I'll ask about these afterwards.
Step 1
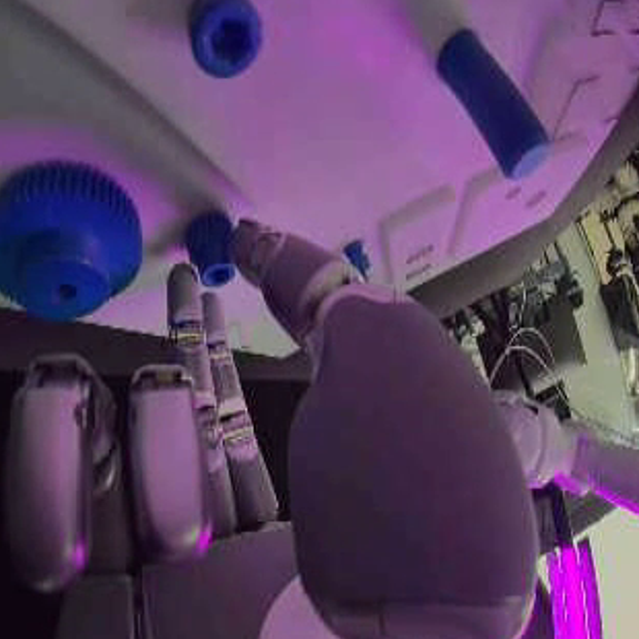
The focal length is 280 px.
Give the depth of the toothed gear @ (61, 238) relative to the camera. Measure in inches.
The camera is 2.4 in from the toothed gear @ (61, 238).

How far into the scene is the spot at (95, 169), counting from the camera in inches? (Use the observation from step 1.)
Roughly 2.7 in.

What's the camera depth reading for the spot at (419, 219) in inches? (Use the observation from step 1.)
Its depth is about 6.9 in.

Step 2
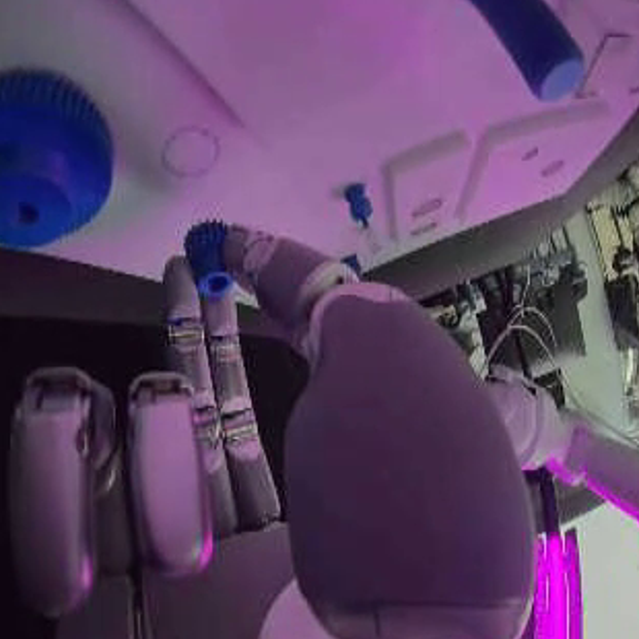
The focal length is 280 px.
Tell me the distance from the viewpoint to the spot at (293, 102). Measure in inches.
3.6 in, roughly.

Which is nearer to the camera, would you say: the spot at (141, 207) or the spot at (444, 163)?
The spot at (141, 207) is nearer.

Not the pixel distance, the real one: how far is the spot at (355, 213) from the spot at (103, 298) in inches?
About 7.6 in, straight-line.

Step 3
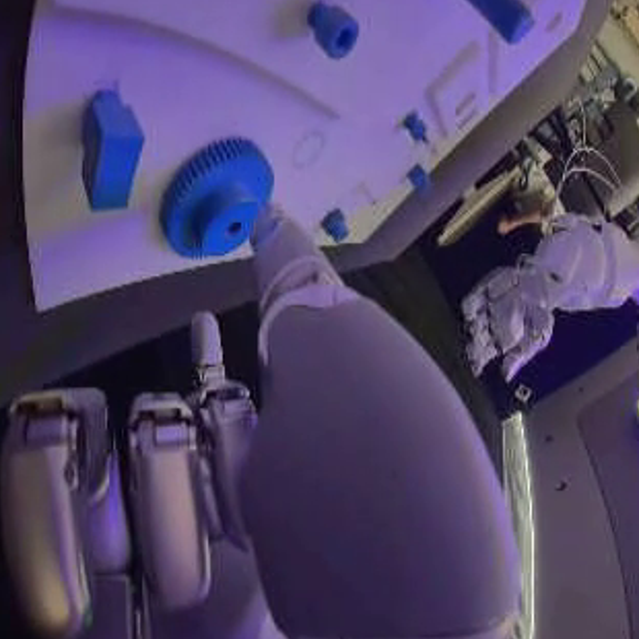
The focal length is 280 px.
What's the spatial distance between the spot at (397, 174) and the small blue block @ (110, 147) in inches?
Close to 11.1 in.

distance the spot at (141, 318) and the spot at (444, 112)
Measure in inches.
Best guess: 11.3 in.

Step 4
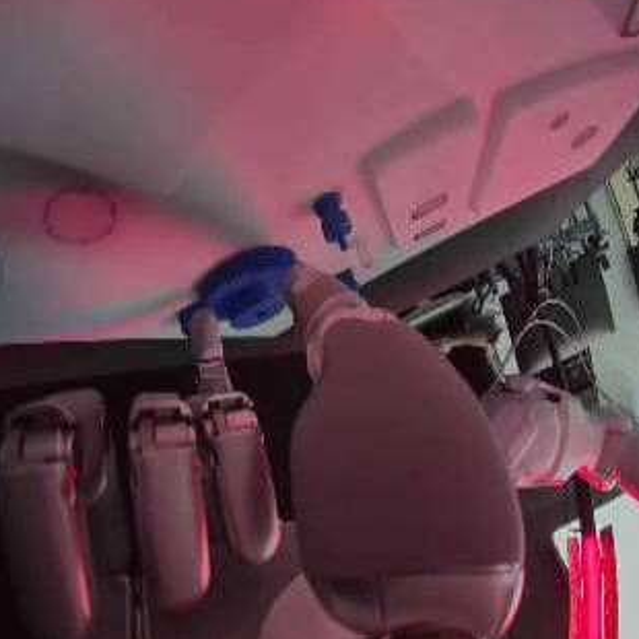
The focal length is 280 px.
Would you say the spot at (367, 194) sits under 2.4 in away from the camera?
no

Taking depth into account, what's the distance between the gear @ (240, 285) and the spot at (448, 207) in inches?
It comes to 5.5 in.

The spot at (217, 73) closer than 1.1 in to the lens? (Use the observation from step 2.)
no

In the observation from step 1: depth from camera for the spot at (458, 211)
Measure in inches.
The depth is 7.5 in.

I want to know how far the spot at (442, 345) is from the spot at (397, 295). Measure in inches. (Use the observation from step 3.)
That's roughly 21.3 in.

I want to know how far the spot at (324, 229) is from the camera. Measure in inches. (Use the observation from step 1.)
Depth: 6.3 in.

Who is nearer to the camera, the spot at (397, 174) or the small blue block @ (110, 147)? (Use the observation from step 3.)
The small blue block @ (110, 147) is in front.

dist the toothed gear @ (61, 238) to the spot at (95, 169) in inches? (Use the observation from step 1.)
About 0.8 in apart.

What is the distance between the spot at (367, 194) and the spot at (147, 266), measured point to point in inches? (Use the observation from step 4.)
Approximately 4.3 in.

